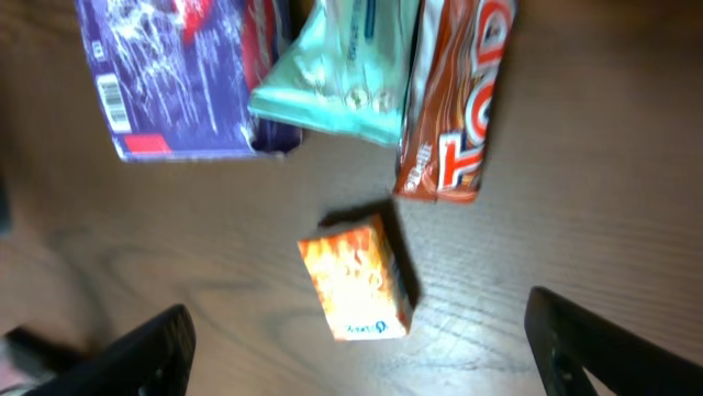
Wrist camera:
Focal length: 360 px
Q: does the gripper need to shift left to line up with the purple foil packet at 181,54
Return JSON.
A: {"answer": true}
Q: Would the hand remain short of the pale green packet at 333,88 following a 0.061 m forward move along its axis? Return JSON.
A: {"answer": true}
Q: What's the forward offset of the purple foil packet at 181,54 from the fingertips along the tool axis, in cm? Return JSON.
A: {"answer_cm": 12.1}
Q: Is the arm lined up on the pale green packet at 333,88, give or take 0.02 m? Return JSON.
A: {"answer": false}
